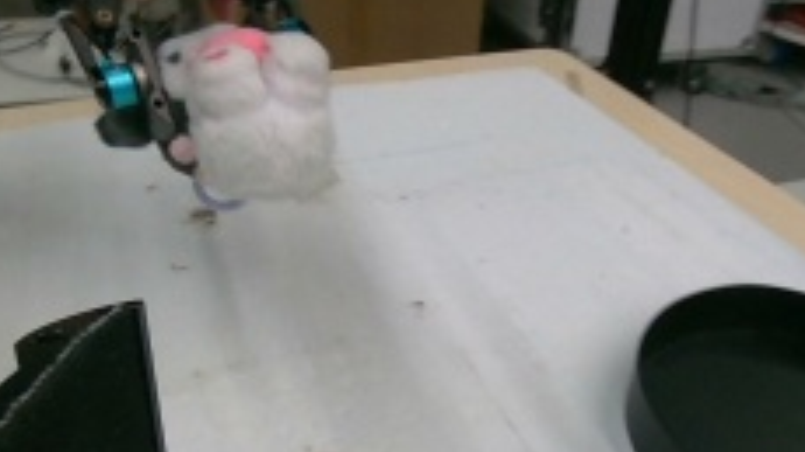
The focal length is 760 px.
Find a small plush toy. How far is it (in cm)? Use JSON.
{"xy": [243, 75], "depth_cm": 23.5}
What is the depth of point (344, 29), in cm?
200.9
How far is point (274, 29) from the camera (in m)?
0.303
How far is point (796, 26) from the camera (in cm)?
269.9
